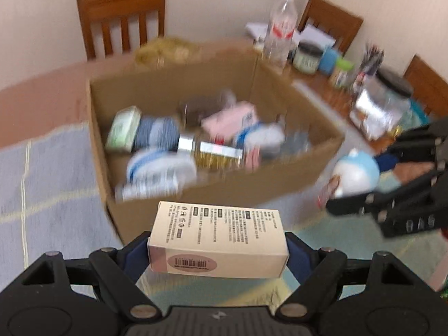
I'm wondering whether the white printed carton at (217,237) is less wide than 0.83 in.
no
Give me the longest visible dimension of the white printed carton at (217,237). Answer in inches. No need to be exact.
about 3 in
Can you see whether the cardboard box at (221,195) or the white printed carton at (217,237) is farther from the camera?
the cardboard box
